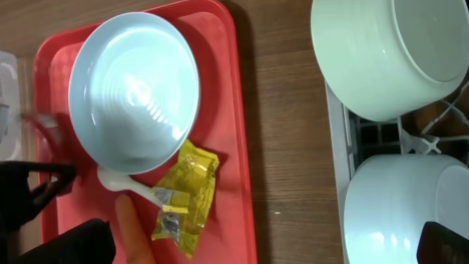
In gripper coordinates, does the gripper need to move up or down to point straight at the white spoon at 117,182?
Down.
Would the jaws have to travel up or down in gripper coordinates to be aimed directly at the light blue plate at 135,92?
Down.
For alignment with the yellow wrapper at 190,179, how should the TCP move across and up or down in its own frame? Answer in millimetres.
Left by 76 millimetres / down by 130 millimetres.
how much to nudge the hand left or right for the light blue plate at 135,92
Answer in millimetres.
Left by 153 millimetres.
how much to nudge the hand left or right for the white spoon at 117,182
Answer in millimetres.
Left by 173 millimetres.
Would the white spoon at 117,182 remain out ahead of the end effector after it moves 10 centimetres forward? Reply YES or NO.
YES.
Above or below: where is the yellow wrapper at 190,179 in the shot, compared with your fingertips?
Above.
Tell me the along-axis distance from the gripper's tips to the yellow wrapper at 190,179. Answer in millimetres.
~211 millimetres.
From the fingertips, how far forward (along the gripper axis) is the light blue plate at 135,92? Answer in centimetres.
~29.1 centimetres.
